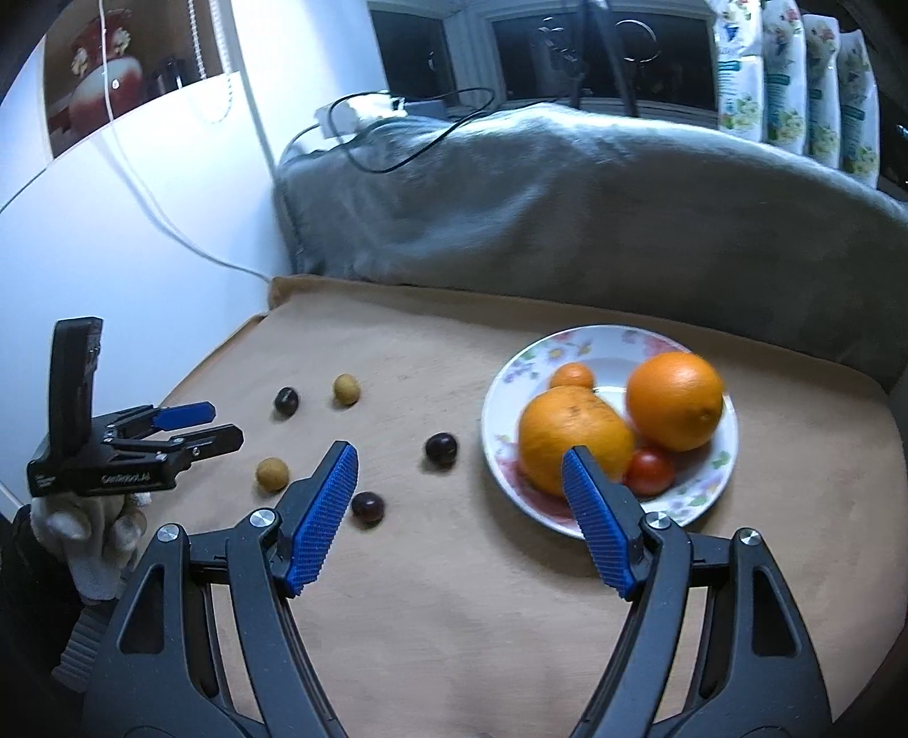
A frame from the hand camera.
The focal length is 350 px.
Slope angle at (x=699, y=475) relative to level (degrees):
33
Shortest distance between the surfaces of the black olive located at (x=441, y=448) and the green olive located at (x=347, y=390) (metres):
0.097
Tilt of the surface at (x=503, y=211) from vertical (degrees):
22
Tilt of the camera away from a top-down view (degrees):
47
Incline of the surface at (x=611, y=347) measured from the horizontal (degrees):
31
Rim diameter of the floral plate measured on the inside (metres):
0.168
